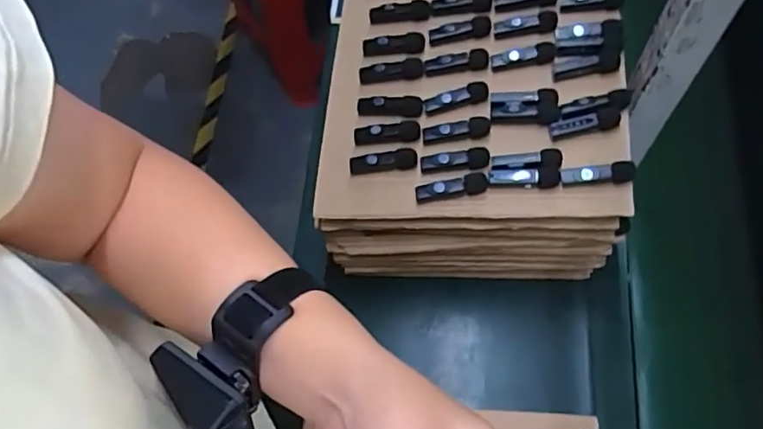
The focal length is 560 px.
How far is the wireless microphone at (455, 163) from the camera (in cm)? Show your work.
Edges: (419, 168), (491, 157)
Physical size across the view ≈ 6.8 cm
Apparent size = √((491 − 419)² + (168 − 157)²) = 73 px
Distance from the camera = focal length × physical size ÷ apparent size = 560 × 6.8 ÷ 73 = 52.2 cm
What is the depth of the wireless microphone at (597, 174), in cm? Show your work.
Edges: (560, 178), (635, 172)
Physical size across the view ≈ 6.8 cm
Apparent size = √((635 − 560)² + (178 − 172)²) = 75 px
Distance from the camera = focal length × physical size ÷ apparent size = 560 × 6.8 ÷ 75 = 50.8 cm
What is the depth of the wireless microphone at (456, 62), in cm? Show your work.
Edges: (424, 65), (489, 58)
Physical size across the view ≈ 6.6 cm
Apparent size = √((489 − 424)² + (65 − 58)²) = 65 px
Distance from the camera = focal length × physical size ÷ apparent size = 560 × 6.6 ÷ 65 = 56.9 cm
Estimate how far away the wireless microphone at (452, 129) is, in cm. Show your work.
Edges: (421, 135), (491, 126)
Physical size across the view ≈ 6.8 cm
Apparent size = √((491 − 421)² + (135 − 126)²) = 71 px
Distance from the camera = focal length × physical size ÷ apparent size = 560 × 6.8 ÷ 71 = 53.6 cm
